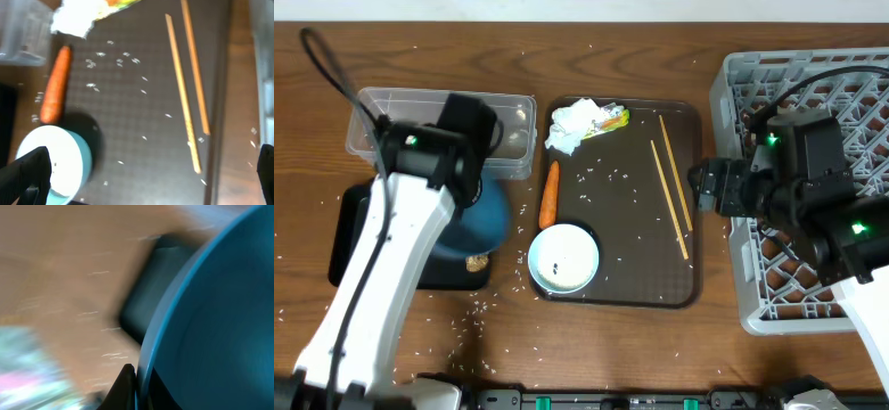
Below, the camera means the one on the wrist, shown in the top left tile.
Which way is the carrot at <54, 86>, left or right of the gripper jaws?
left
The carrot at <54, 86>: how far in front of the fingers, along the direction the hand points? A rough figure will do.
27cm
